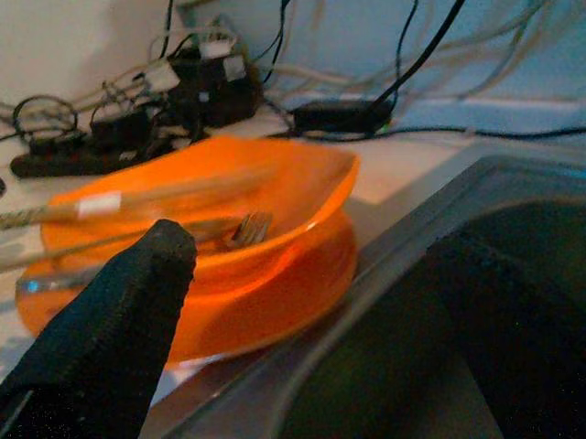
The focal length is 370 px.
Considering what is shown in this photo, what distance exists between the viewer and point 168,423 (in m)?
0.16

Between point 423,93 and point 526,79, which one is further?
point 423,93

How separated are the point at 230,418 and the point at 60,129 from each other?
2.124 feet

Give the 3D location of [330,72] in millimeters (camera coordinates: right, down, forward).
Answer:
(54, -205, 525)

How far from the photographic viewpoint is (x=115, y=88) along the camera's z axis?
2.240 ft

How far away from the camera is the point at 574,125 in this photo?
0.34 m

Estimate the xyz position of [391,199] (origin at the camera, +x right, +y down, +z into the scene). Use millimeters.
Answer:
(86, -12, 320)

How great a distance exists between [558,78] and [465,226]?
0.634ft

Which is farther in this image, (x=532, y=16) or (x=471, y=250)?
(x=532, y=16)

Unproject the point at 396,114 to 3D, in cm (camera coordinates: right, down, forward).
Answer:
(13.2, -12.7, 46.5)

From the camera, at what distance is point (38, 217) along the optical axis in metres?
0.21

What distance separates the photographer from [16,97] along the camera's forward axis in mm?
600

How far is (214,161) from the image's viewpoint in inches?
12.33

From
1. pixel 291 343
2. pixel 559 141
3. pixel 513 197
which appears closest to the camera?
pixel 291 343

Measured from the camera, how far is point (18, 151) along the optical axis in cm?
58.5

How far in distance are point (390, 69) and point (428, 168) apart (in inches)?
6.37

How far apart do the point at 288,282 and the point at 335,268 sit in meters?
0.03

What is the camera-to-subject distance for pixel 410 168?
0.36 m

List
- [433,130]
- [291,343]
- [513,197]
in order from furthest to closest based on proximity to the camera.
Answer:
[433,130] > [513,197] > [291,343]

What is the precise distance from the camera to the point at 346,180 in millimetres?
210

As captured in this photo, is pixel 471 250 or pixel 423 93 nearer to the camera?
pixel 471 250

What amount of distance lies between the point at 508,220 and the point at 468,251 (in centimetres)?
23.5

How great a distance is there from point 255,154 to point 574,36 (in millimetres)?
296
